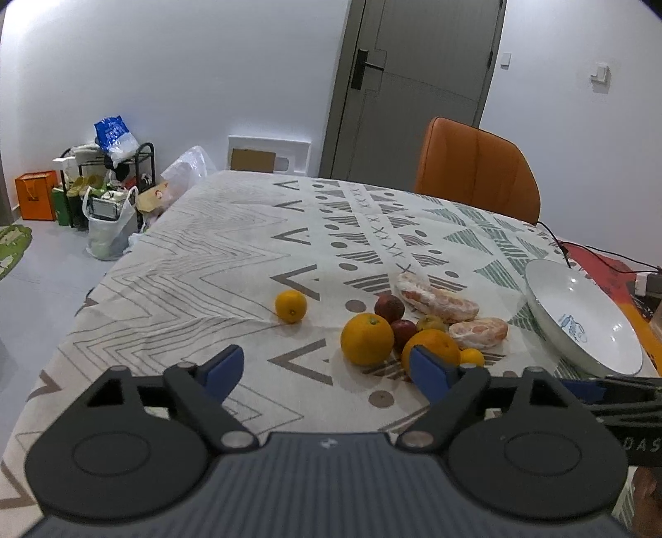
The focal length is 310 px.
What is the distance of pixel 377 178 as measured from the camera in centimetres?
172.5

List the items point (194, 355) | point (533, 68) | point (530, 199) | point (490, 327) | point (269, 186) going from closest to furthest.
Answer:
point (194, 355) < point (490, 327) < point (269, 186) < point (530, 199) < point (533, 68)

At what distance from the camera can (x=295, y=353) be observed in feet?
0.703

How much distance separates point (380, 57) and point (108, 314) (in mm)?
1694

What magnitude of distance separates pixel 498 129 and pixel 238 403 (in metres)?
1.793

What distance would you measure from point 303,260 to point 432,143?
58.7 cm

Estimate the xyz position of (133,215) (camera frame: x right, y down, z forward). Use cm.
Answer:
(-101.9, -31.5, 135.4)

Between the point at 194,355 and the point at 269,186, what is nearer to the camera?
the point at 194,355

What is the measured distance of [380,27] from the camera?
47.68 inches

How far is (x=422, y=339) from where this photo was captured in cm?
20.2

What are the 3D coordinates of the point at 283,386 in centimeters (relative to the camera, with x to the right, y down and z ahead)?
(-2.9, 7.1, 18.9)

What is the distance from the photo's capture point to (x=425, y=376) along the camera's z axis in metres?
0.125

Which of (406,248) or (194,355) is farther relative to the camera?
(406,248)

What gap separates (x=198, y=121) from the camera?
1.443 m

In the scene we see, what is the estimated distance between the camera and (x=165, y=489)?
0.040 m

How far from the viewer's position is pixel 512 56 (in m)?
1.135

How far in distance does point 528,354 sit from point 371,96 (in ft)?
5.224
